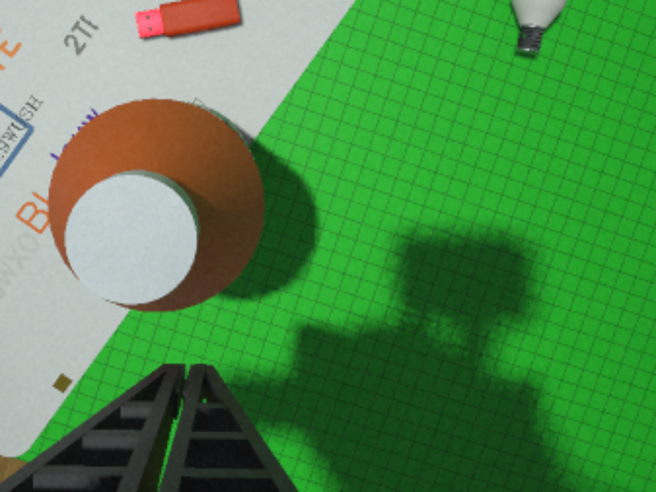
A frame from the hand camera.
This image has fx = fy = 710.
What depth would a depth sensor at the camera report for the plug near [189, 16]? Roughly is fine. 31 cm
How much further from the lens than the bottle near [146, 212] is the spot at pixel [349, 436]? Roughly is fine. 22 cm
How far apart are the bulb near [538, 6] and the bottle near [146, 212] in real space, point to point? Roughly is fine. 24 cm
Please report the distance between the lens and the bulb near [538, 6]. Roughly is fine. 32 cm
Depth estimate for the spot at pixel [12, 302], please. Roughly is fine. 34 cm
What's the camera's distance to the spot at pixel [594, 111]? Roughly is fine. 36 cm
